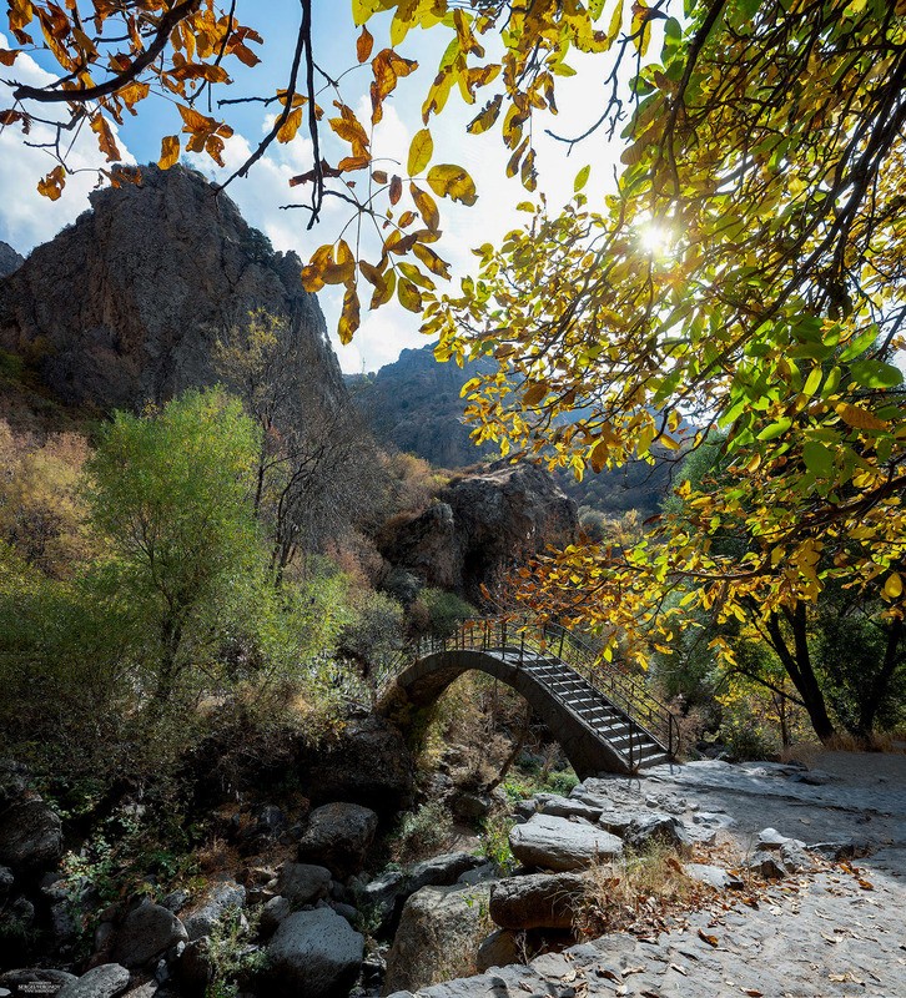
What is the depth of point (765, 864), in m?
3.674
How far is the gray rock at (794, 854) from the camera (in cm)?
393.2
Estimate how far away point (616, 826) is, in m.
5.047
